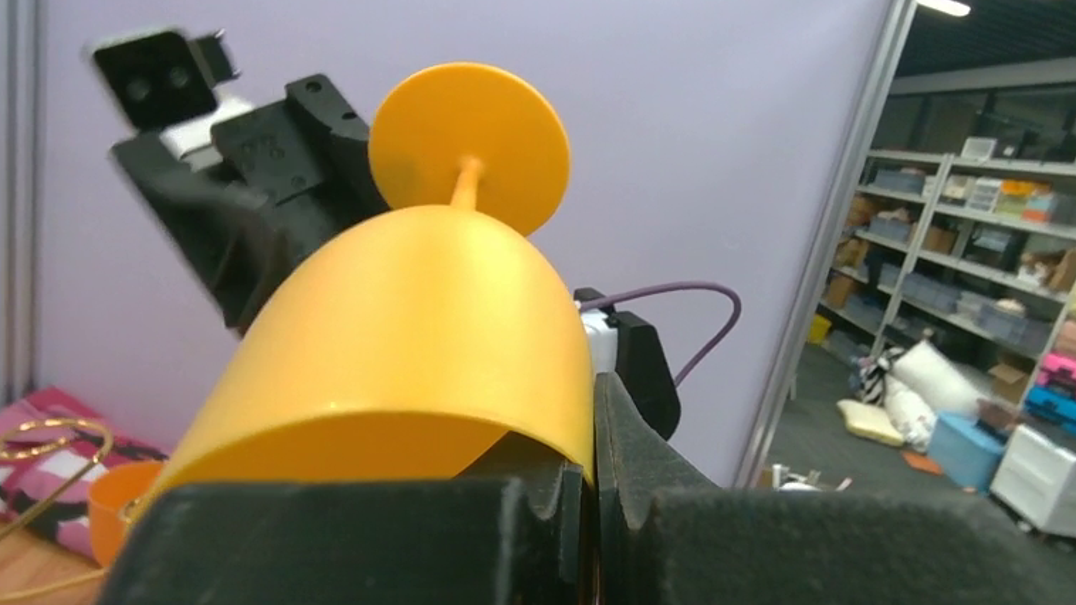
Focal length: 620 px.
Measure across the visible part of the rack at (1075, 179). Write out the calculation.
True size: about 124.2 cm
Opposite edges: (987, 342), (1013, 160)
Size in the image = sqrt((1013 - 987)^2 + (342 - 160)^2) = 184 px
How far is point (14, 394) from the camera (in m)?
0.784
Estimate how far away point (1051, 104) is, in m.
4.239
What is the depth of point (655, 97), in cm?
79.6
